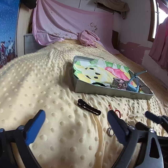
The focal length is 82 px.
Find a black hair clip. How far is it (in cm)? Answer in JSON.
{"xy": [89, 108], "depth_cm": 16.3}
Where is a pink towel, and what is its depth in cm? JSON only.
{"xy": [88, 38], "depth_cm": 107.1}
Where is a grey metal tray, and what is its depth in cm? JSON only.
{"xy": [104, 90], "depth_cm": 20.4}
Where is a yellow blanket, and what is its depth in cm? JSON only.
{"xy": [25, 88], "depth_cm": 14.7}
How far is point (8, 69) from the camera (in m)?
0.183
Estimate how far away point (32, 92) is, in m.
0.160
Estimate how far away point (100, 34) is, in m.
1.397
